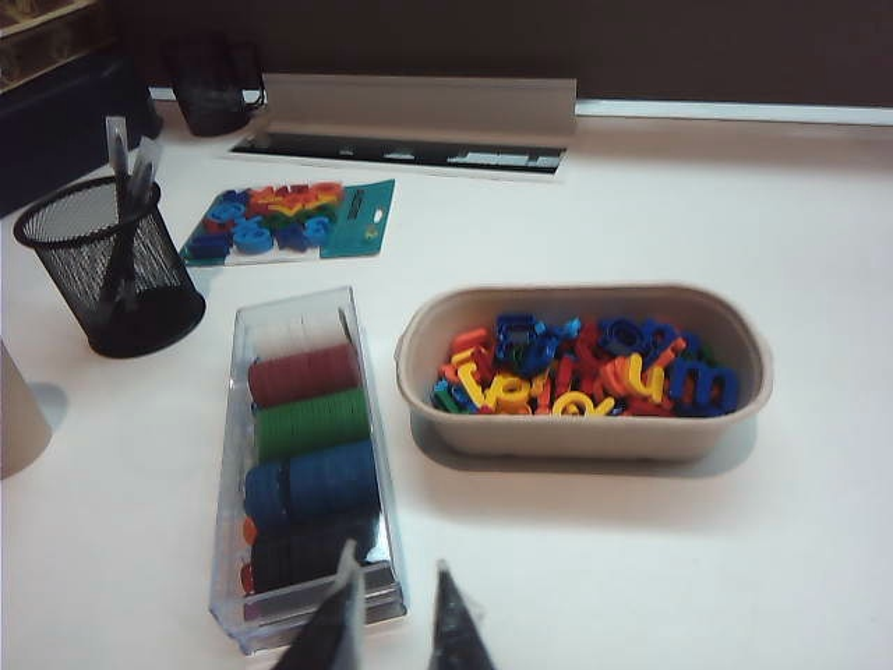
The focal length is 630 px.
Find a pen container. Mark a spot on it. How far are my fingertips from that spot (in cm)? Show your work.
Where the fingertips would meet: pixel (395, 579), depth ~ 9.6 cm
Pen container: pixel (113, 264), depth ~ 40.4 cm
Ahead = object depth - fingertip depth = 40.4 - 9.6 = 30.8 cm
Right of the fingertips ~ -20.7 cm
Down from the fingertips ~ -8.1 cm
Distance = sqrt(ahead**2 + right**2 + down**2) = sqrt(30.8**2 + (-20.7)**2 + (-8.1)**2) = 38.0 cm
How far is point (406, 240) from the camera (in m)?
0.533
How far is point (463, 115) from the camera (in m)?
0.686
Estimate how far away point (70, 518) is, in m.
0.344
